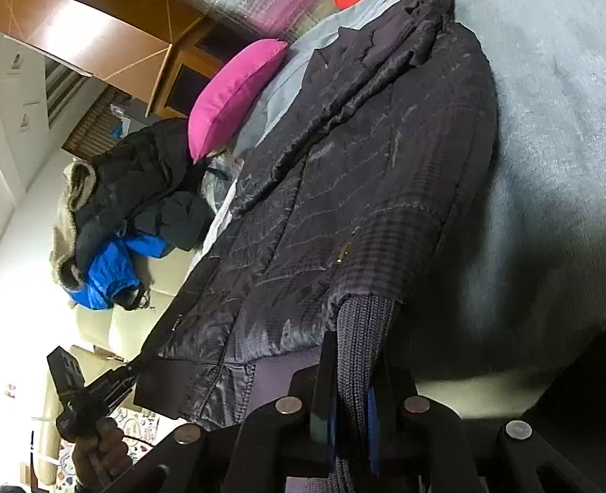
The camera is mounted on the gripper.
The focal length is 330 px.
How far is point (129,202) from where the picture was taken? Roughly is fine. Reply in plain English. -> 86 cm or so.
How far is point (141,265) from where the picture was taken? Roughly is fine. Reply in plain English. -> 90 cm or so.
How far is point (133,315) from where the picture was taken? Roughly is fine. Reply in plain English. -> 91 cm or so.
How far is point (261,32) from where the picture was taken? Roughly is fine. Reply in plain English. -> 103 cm or so.
How far is point (277,82) from where the picture was taken? Roughly is fine. Reply in plain English. -> 74 cm or so.
How far is point (120,265) from where the picture was taken? Roughly is fine. Reply in plain English. -> 85 cm or so.
Tell me if point (147,217) is nearer to the camera than 50 cm. True or false? -> False
